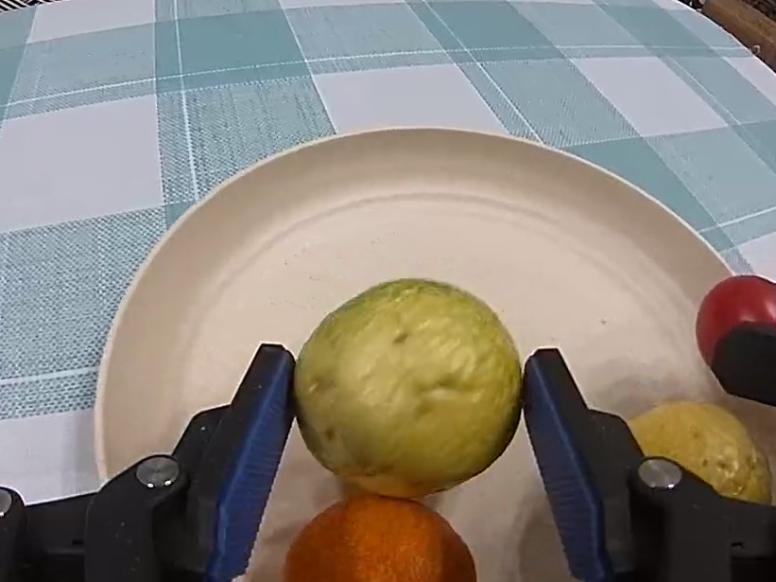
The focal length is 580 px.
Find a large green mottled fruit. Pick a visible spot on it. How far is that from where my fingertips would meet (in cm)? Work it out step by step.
Where the fingertips would meet: at (406, 360), depth ≈ 13.1 cm
Large green mottled fruit: at (405, 382), depth ≈ 10.2 cm
Forward = object depth - fingertip depth = 10.2 - 13.1 = -2.9 cm
Right of the fingertips ≈ 0.0 cm
Down from the fingertips ≈ -0.3 cm
Total distance = √(forward² + right² + down²) = √((-2.9)² + 0.0² + (-0.3)²) = 2.9 cm
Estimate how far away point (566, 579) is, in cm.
12.6
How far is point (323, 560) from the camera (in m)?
0.10
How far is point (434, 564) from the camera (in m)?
0.10
